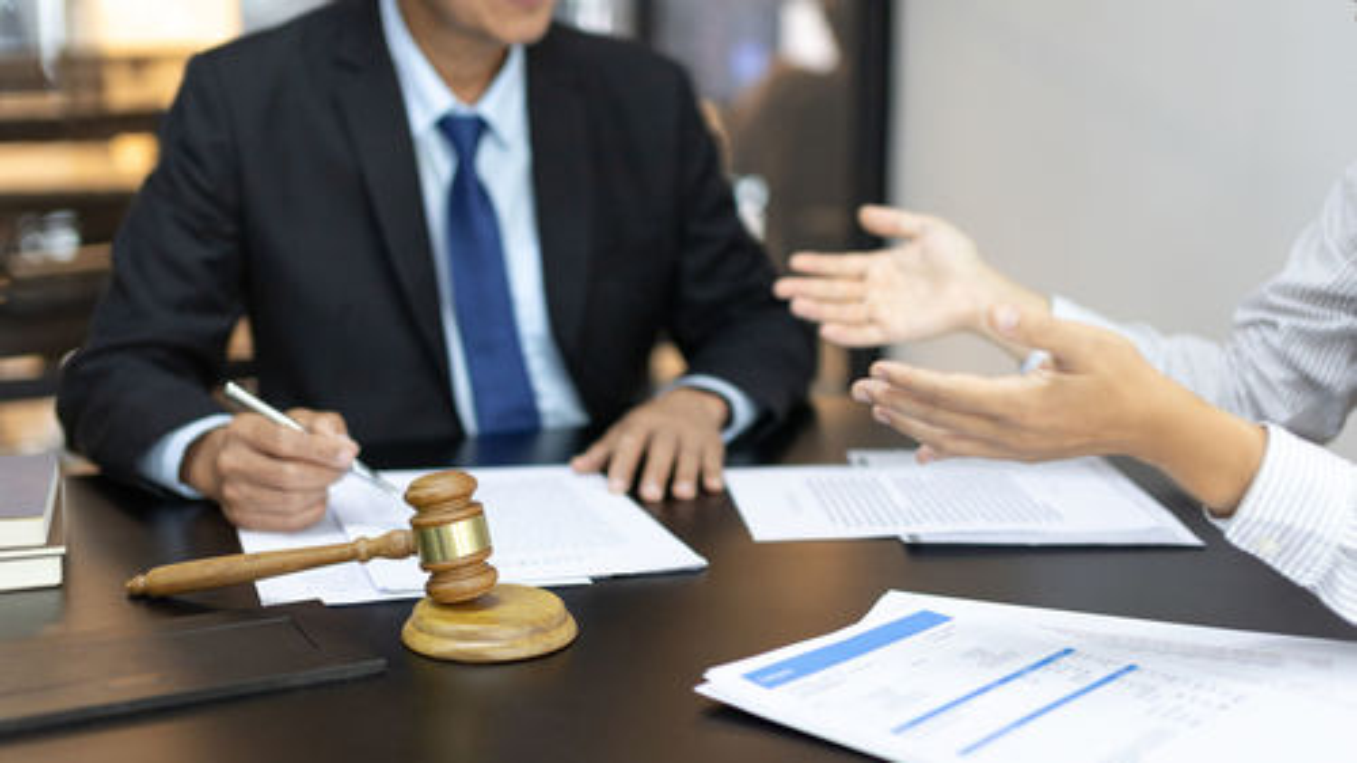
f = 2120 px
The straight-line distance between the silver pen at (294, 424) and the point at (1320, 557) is 0.61 m.
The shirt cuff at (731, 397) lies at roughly 1.63 m from the camera.
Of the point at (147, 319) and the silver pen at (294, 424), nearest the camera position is the silver pen at (294, 424).
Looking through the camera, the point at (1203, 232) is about 1.99 m away.
